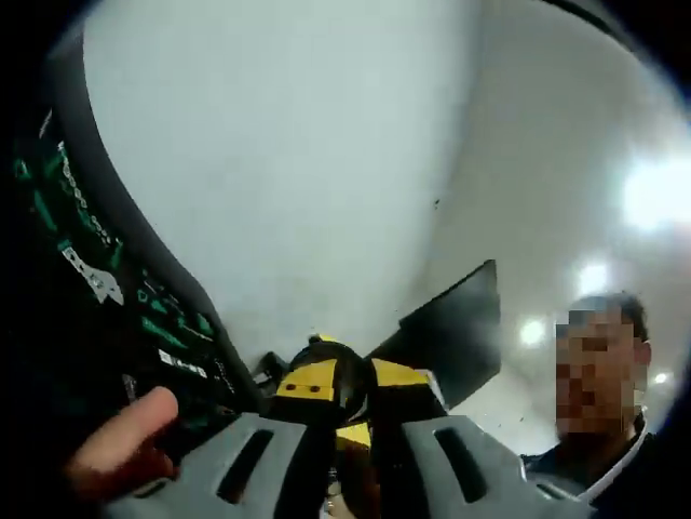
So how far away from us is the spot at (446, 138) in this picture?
~116.1 cm.
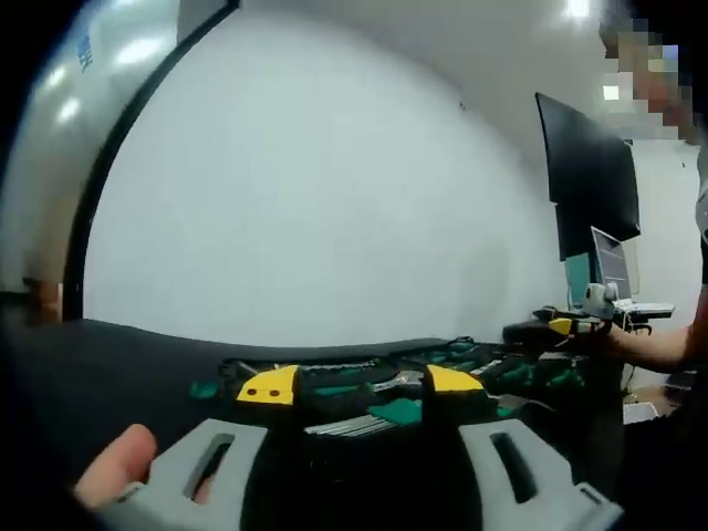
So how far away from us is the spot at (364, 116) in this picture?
~80.8 cm.
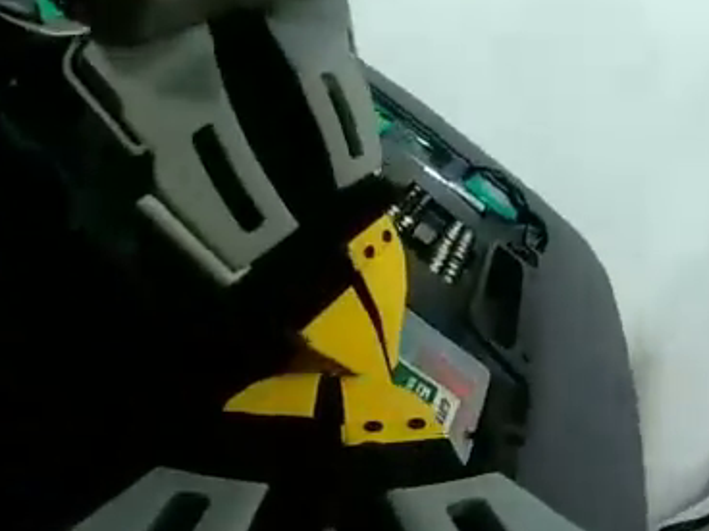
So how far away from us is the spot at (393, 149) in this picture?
~30.6 cm.
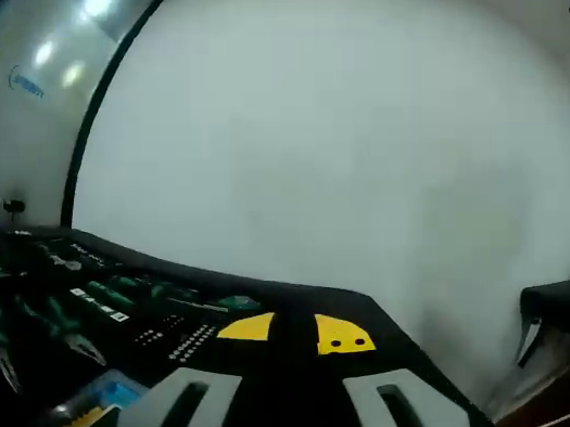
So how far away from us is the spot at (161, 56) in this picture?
~71.5 cm.
